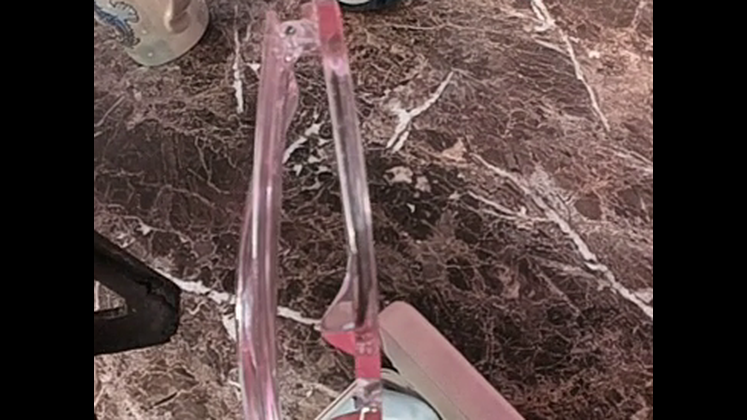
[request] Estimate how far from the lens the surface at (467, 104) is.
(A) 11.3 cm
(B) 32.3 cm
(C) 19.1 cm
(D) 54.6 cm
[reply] (B)
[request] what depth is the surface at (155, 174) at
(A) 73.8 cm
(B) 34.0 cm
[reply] (B)
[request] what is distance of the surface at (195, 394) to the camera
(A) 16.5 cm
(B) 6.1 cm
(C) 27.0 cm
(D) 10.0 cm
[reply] (C)
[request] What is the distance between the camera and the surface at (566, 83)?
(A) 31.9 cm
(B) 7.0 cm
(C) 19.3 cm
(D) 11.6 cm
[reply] (A)
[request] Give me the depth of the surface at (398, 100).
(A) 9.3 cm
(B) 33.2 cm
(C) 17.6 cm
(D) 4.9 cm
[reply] (B)
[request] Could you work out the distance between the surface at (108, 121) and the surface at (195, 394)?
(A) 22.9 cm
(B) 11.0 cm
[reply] (A)
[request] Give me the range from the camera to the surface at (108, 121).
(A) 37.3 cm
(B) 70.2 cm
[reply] (A)
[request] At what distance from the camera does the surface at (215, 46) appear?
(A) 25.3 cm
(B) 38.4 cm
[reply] (B)
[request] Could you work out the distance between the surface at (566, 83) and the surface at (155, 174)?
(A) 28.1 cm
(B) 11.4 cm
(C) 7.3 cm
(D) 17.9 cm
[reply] (A)
